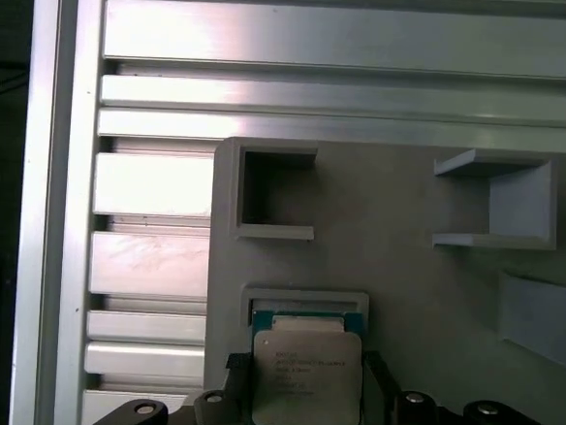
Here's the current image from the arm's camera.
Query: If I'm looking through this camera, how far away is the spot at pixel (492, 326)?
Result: Approx. 18.4cm
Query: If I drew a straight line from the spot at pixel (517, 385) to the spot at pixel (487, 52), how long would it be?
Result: Approx. 16.6cm
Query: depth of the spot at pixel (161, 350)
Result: Approx. 19.2cm
